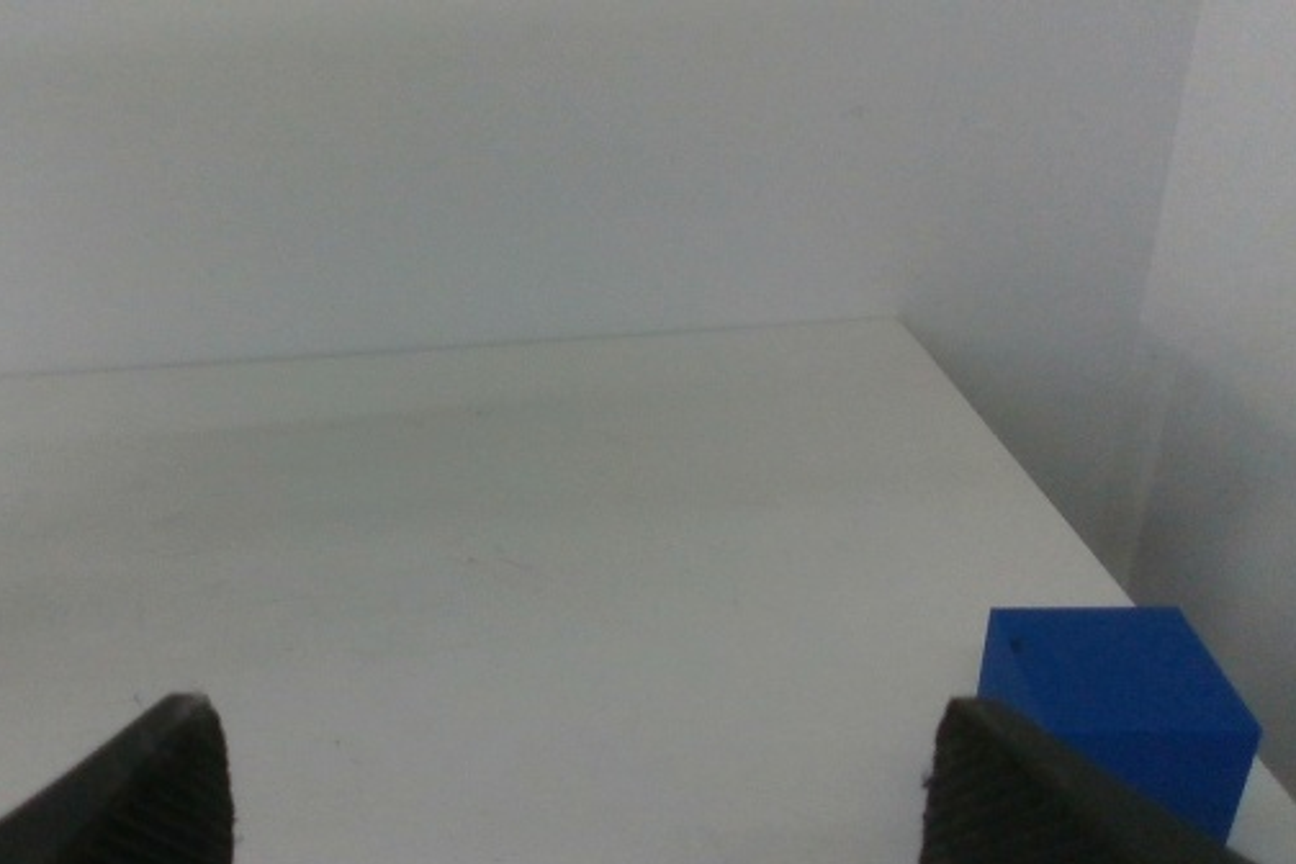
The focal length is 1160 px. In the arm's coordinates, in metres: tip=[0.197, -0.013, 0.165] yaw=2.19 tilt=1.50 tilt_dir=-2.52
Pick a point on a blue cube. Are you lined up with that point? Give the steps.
Blue cube: at (1119, 716)
Going straight down, the gripper lands: below the picture
Offset right in the picture: about 0.131 m
Offset up in the picture: about 0.137 m
Picture right, in the arm's axes = (cos(yaw), sin(yaw)) = (cos(2.19), sin(2.19)) = (-0.580, 0.814)
Picture up, in the arm's axes = (-sin(yaw), cos(yaw)) = (-0.814, -0.580)
Move = offset right * picture right + offset up * picture up = 0.131 * (-0.580, 0.814) + 0.137 * (-0.814, -0.580) = (-0.187, 0.027) m
Goal = tip + move = (0.197, -0.013) + (-0.187, 0.027) = (0.010, 0.014) m
Length of the move = sqrt((-0.187)^2 + 0.027^2) = 0.189 m
Lined up (within 0.02 m)? 0.189 >= 0.02, so no
